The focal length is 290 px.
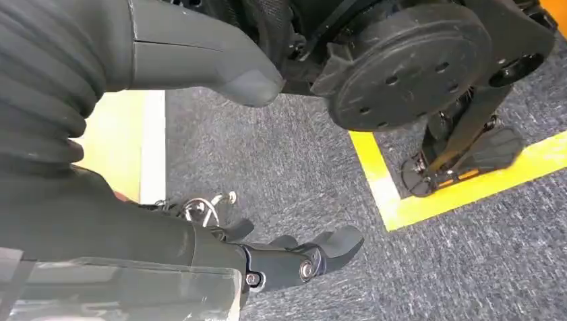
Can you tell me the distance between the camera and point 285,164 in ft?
3.172

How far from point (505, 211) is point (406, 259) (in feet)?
0.725

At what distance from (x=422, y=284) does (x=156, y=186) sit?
1221 mm

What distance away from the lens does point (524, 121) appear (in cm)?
58.2

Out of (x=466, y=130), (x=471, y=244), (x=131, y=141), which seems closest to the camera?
(x=466, y=130)

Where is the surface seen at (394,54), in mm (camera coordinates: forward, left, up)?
(175, -67, 64)

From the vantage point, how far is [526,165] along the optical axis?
56.3cm

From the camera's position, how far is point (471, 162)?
59.9 cm

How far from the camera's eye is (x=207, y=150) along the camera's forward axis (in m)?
1.265

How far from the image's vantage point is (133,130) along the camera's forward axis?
149.8cm

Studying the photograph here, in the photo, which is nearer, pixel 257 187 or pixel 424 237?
pixel 424 237

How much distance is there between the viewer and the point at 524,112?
0.585 meters

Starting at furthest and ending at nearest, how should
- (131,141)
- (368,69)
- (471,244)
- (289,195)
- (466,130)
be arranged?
(131,141)
(289,195)
(471,244)
(466,130)
(368,69)

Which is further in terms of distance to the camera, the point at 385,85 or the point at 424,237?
the point at 424,237

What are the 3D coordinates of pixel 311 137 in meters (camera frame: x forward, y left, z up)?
(0.922, -0.089, 0.071)

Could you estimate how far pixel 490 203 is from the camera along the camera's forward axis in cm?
58.7

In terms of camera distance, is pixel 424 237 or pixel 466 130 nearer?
pixel 466 130

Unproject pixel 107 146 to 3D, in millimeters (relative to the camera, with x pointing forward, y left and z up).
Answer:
(1331, 806, 67)

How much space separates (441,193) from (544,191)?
0.175 metres

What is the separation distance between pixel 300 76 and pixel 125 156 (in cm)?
141.7

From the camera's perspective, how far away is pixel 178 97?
1554 mm

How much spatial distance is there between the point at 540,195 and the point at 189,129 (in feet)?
4.210

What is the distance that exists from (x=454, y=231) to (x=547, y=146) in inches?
9.30
